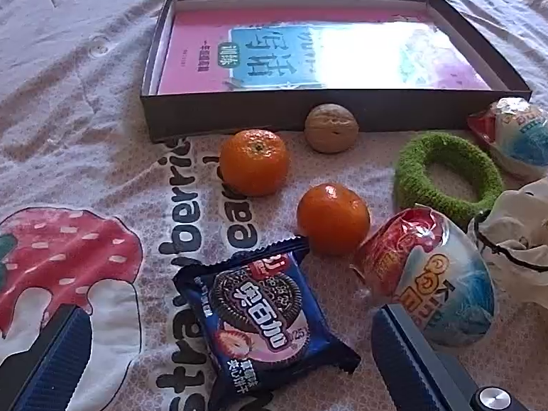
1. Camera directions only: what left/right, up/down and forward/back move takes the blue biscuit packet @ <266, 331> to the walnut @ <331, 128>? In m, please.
Right 0.047 m, then up 0.099 m, then forward 0.090 m.
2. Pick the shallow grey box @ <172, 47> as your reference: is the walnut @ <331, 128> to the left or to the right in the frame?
Right.
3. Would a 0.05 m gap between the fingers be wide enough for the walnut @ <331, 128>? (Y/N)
Y.
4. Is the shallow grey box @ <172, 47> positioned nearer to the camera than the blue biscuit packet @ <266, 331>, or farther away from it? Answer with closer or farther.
Farther.
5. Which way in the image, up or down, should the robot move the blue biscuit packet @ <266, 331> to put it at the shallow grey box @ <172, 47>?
Up.
